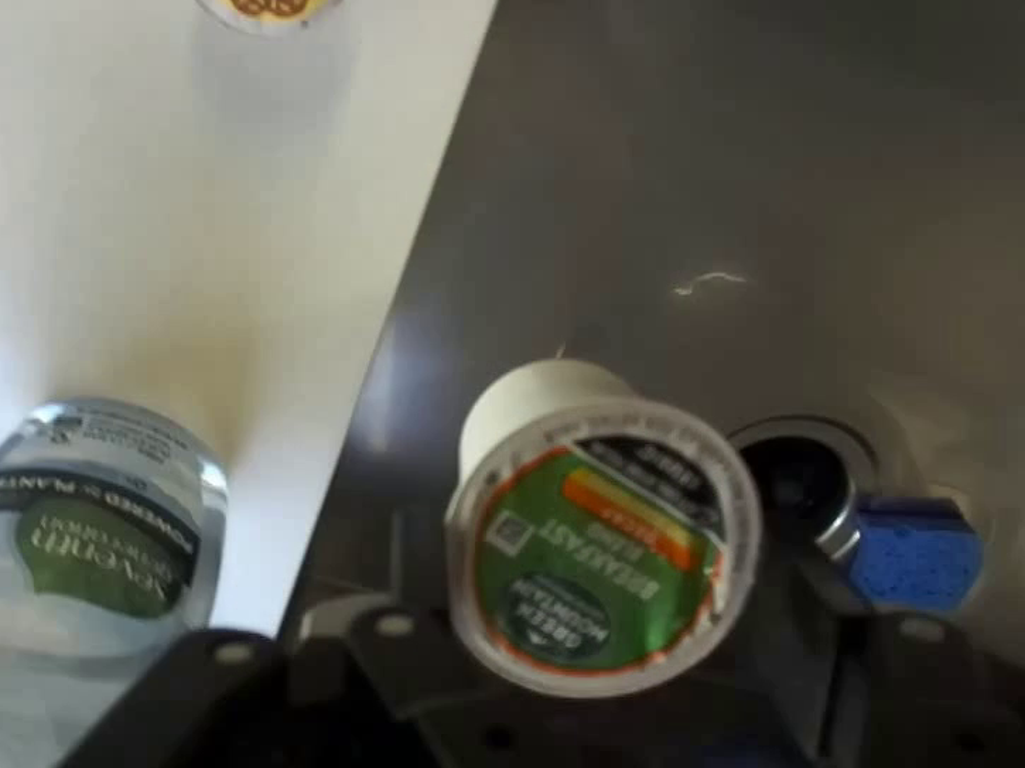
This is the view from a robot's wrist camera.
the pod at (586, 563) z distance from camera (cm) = 16
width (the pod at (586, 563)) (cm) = 5
